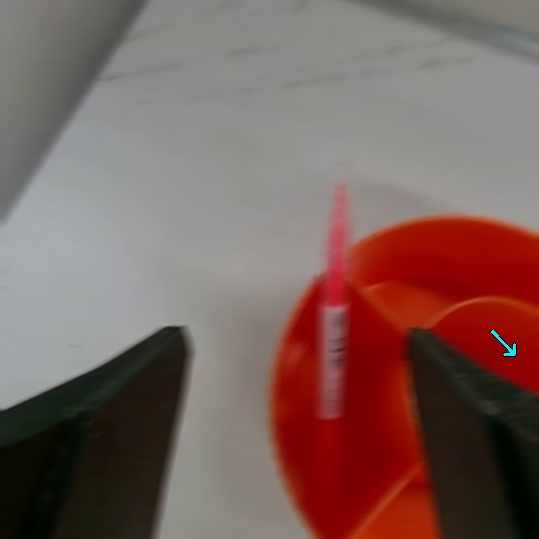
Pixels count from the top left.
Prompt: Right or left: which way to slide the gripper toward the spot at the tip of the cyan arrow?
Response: Right.

